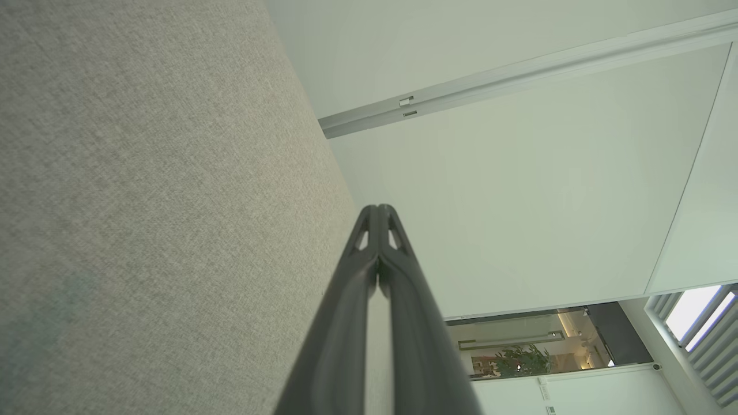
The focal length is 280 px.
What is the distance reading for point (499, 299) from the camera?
1.126 meters

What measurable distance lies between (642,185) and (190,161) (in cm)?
106.5

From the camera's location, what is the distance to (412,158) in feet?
2.624

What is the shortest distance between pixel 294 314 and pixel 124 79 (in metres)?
0.209

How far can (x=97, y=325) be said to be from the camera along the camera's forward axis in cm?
12.1

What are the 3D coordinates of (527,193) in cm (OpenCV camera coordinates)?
(47.5, -1.6, 82.8)

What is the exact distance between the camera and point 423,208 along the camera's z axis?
900 millimetres

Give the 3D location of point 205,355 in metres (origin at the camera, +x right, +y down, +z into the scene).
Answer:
(-0.098, 0.095, 0.167)

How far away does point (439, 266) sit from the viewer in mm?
1050

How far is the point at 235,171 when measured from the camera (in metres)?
0.215

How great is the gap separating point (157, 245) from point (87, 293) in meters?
0.037

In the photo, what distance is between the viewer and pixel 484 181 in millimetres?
820

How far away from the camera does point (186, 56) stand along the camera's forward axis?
0.190 meters

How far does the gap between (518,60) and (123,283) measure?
75.1 centimetres

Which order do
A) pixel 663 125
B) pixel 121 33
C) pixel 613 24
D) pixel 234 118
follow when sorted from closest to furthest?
pixel 121 33, pixel 234 118, pixel 613 24, pixel 663 125

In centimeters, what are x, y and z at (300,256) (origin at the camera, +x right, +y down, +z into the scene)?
(-6.6, 5.8, 27.9)

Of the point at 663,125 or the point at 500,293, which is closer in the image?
the point at 663,125

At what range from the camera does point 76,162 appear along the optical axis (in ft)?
0.400

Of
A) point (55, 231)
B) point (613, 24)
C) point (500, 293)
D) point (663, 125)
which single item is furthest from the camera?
point (500, 293)

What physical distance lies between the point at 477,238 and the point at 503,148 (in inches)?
13.12

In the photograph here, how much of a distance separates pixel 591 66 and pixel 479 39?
0.255m

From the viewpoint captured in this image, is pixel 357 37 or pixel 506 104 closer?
pixel 357 37

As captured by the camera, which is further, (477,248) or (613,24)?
(477,248)
